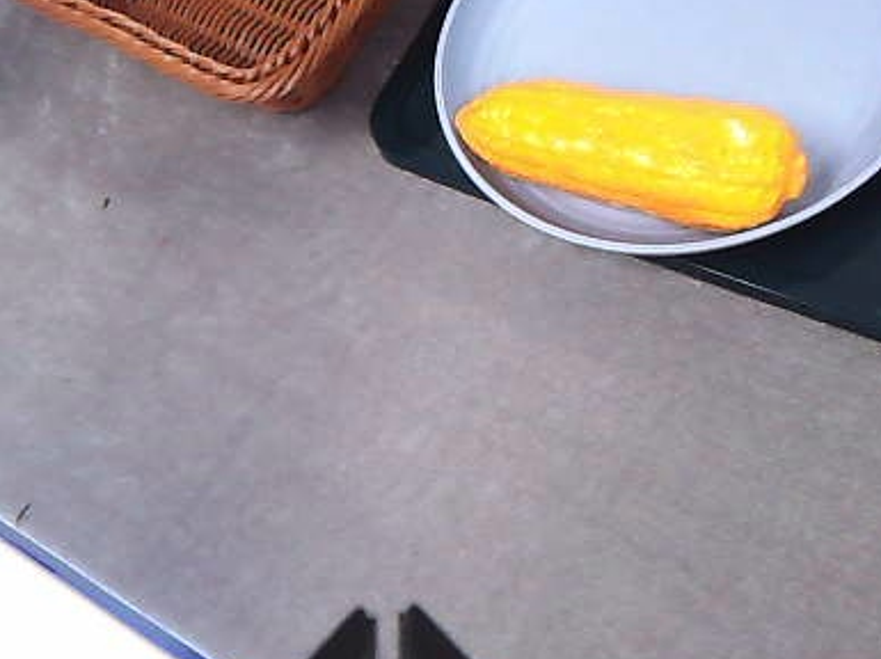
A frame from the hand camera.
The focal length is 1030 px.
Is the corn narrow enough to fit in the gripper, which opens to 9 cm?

yes

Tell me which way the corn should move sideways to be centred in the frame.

left

